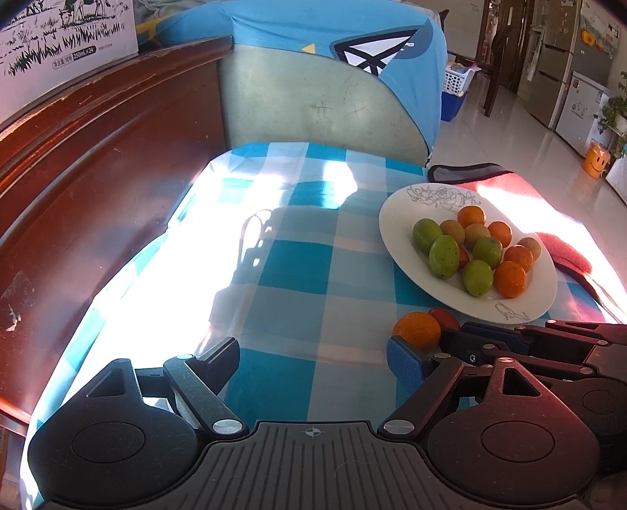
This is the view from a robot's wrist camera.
For this image, determine the depth of pixel (156, 292). (in centimeters) A rough figure will do. Return JSON. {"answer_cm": 23}
Tell me how far into the scene pixel (512, 103) sits, measured from the camera. (in centimeters) A rough figure will do. Return JSON. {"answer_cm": 241}
What depth would a depth sensor at the camera report for pixel (334, 185) in centimeters? A rough figure will do. Return JSON. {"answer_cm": 34}
Tell me how far into the scene pixel (84, 179) sits, measured from the camera. (in centimeters) A rough figure will do. Return JSON. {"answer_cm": 16}
Does pixel (370, 409) appear closer to the camera than pixel (471, 167) in this picture? Return JSON. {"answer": true}
